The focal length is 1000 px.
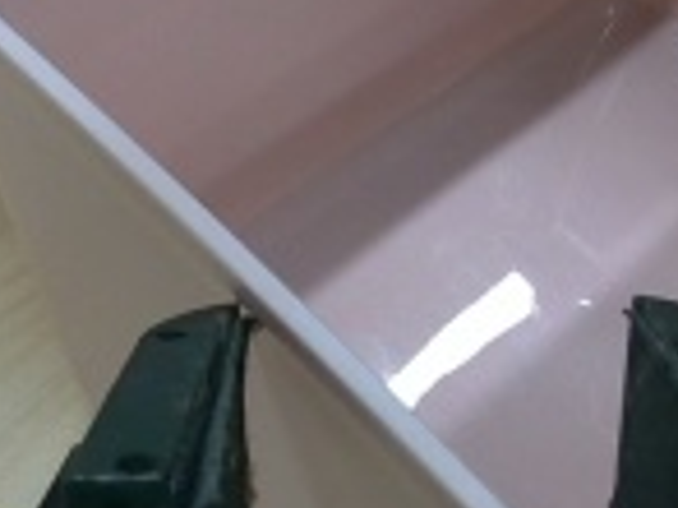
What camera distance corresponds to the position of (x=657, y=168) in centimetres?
27.3

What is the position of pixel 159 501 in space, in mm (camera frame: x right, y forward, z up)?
(-12, 67, -17)

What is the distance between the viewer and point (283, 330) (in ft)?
0.286

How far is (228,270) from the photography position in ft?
0.297

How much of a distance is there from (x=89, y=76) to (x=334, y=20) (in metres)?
0.065

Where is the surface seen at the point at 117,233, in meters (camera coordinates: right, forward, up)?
(-0.024, 0.112, 0.002)

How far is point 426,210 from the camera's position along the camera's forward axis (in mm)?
258

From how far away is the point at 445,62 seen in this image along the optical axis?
0.272 metres

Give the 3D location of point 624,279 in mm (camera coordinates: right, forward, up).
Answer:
(72, 251, -7)

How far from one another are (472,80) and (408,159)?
0.036 m

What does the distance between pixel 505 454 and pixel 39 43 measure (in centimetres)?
12.9

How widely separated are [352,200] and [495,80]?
61mm

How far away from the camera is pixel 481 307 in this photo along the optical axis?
244mm

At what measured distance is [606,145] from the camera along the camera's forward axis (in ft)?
0.908

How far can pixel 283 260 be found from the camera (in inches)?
9.63

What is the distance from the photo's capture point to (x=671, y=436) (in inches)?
3.32

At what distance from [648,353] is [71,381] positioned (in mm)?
168
